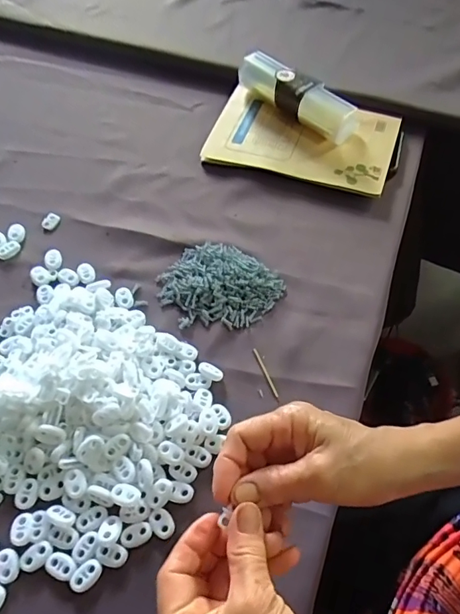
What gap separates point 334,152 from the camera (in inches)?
21.42

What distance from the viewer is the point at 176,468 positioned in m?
0.360

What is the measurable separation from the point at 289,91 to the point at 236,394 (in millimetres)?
372

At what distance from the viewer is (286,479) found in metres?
0.259

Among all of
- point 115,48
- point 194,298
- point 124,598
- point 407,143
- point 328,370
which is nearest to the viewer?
point 124,598

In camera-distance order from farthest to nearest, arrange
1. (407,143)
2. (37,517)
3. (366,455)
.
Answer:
(407,143), (37,517), (366,455)

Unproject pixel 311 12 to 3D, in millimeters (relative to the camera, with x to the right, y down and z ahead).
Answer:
(123, -422, 711)

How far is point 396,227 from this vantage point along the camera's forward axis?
497 mm

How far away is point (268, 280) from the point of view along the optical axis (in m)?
0.458

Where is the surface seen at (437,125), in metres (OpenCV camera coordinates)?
(0.257, -0.220, 0.570)

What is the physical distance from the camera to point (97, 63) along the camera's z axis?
686mm

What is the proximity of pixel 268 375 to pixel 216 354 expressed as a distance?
0.165 ft

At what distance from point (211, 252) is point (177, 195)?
99 millimetres

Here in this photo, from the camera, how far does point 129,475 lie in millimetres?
355

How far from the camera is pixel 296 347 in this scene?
0.420 m

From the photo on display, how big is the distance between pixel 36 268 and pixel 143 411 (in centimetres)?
19.9

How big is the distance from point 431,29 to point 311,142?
32.3 centimetres

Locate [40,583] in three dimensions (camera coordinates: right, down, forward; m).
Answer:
(-0.129, 0.192, 0.328)

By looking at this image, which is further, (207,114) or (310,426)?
(207,114)

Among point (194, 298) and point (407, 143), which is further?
point (407, 143)

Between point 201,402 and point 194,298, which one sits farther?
point 194,298

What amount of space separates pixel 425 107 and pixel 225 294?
14.00 inches

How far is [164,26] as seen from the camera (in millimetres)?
695
